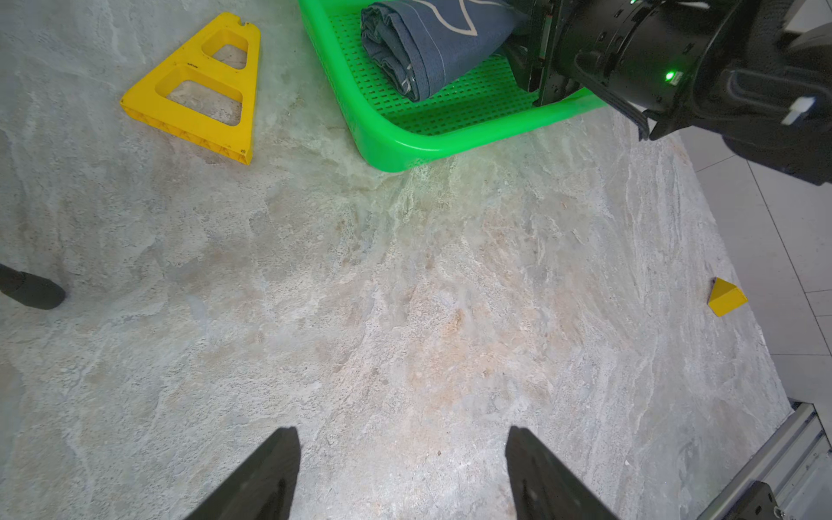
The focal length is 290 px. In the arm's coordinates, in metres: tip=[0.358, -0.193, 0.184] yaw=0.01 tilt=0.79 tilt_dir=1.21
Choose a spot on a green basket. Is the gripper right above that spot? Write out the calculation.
Green basket: pixel (405, 148)
Spot straight below the gripper: (341, 380)
Offset right in the image ≈ 0.031 m
Offset up in the image ≈ 0.165 m
Image right, in the arm's axes = (cos(yaw), sin(yaw)) = (cos(0.01), sin(0.01)) = (1.000, 0.010)
Image up, in the arm's axes = (-sin(yaw), cos(yaw)) = (-0.010, 1.000)
Move = offset right × image right + offset up × image up = 0.031 × (1.000, 0.010) + 0.165 × (-0.010, 1.000) = (0.029, 0.165) m
Target = tip + move = (0.358, -0.193) + (0.029, 0.165) = (0.387, -0.028) m
Distance to move = √(0.029² + 0.165²) = 0.168 m
Lined up (within 0.02 m)? 0.168 ≥ 0.02, so no
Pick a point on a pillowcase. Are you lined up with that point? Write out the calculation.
Pillowcase: pixel (433, 44)
Spot straight below the gripper: (341, 380)
Offset right in the image ≈ 0.053 m
Offset up in the image ≈ 0.260 m
Image right, in the arm's axes = (cos(yaw), sin(yaw)) = (cos(0.01), sin(0.01)) = (1.000, 0.010)
Image up, in the arm's axes = (-sin(yaw), cos(yaw)) = (-0.010, 1.000)
Move = offset right × image right + offset up × image up = 0.053 × (1.000, 0.010) + 0.260 × (-0.010, 1.000) = (0.050, 0.261) m
Target = tip + move = (0.358, -0.193) + (0.050, 0.261) = (0.408, 0.068) m
Distance to move = √(0.050² + 0.261²) = 0.266 m
Lined up (within 0.02 m)? 0.266 ≥ 0.02, so no
